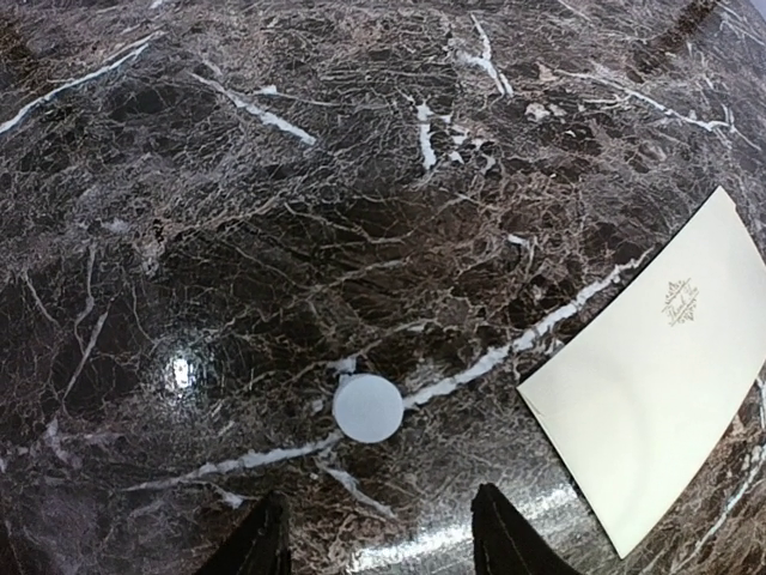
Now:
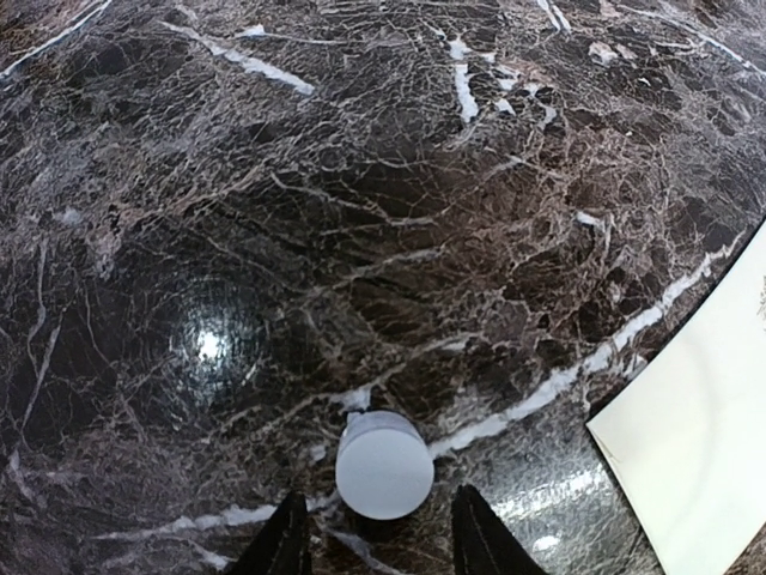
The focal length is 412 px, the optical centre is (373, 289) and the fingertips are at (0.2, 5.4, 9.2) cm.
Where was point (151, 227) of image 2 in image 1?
[190, 237]
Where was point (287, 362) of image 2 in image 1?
[296, 338]
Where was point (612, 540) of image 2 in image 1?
[548, 486]
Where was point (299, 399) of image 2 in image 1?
[304, 365]
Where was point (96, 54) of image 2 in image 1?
[134, 94]
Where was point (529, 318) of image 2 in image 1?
[470, 309]
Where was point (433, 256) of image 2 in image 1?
[401, 265]
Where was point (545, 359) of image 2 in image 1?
[483, 340]
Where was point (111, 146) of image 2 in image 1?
[154, 173]
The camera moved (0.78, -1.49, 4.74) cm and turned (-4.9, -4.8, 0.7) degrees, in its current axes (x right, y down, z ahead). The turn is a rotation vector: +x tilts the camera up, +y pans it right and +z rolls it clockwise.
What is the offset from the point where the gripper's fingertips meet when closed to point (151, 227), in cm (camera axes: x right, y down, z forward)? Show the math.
Match in image 1: (190, 237)
Lens distortion: too large to triangulate
Estimated depth ~ 12.1 cm
Right of the camera ~ -7.3 cm
Down from the camera ~ -2.0 cm
From the fingertips = (right, down, depth) - fingertips = (-7.3, -2.0, 12.1) - (0.2, 5.4, 9.2) = (-7.5, -7.4, 2.9) cm
Between the fingers? no
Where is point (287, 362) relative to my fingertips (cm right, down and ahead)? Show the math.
Match in image 1: (296, 338)
Lens distortion: small
Corrected for the turn = (296, 338) rotated by (4.9, 4.8, -0.7) degrees = (332, 303)
Disparity in y = 303 - 362 = -59 px
Pixels from centre = 303 - 289 = 14 px
Depth = (focal length * move down - pixels from centre * move ahead) / disparity = (412 * (-1.49) - 14 * 4.74) / (-59) = (-613.88 - 66.36) / (-59) = -680.24 / (-59) = 11.5 cm
Right of the camera = (x - centre x) * depth / focal length = (287 - 373) * 11.5 / 412 = -2.4 cm
Down from the camera = (y - centre y) * depth / focal length = (362 - 289) * 11.5 / 412 = 2.0 cm
From the fingertips = (right, down, depth) - fingertips = (-2.4, 2.0, 11.5) - (0.2, 5.4, 9.2) = (-2.6, -3.4, 2.3) cm
Between the fingers? no
